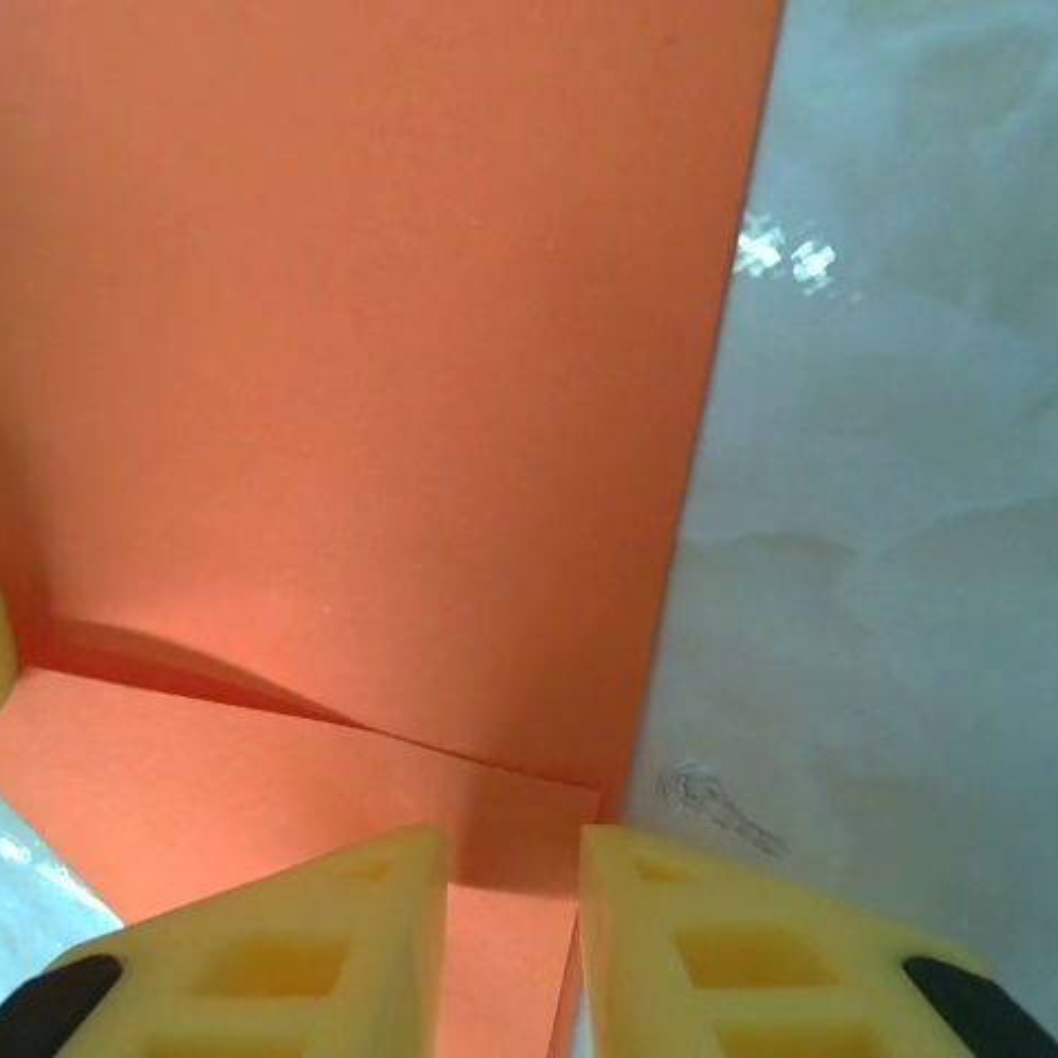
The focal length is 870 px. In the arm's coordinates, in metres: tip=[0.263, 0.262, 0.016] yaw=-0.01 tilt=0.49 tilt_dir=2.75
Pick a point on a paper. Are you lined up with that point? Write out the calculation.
Paper: at (168, 805)
Spot straight below the gripper: (535, 841)
Gap right in the picture ≈ -0.057 m
Gap up in the picture ≈ -0.011 m, ignoring height (the point only appears above the landing spot because of the viewpoint)
Picture right, in the arm's axes = (cos(yaw), sin(yaw)) = (cos(-0.01), sin(-0.01)) = (1.000, -0.010)
Picture up, in the arm's axes = (-sin(yaw), cos(yaw)) = (0.010, 1.000)
Move = gap right × picture right + gap up × picture up = -0.057 × (1.000, -0.010) + (-0.011) × (0.010, 1.000) = (-0.057, -0.010) m
Target = tip + move = (0.263, 0.262) + (-0.057, -0.010) = (0.206, 0.252) m
Length of the move = √((-0.057)² + (-0.010)²) = 0.058 m
Lined up (within 0.02 m)? 0.058 ≥ 0.02, so no
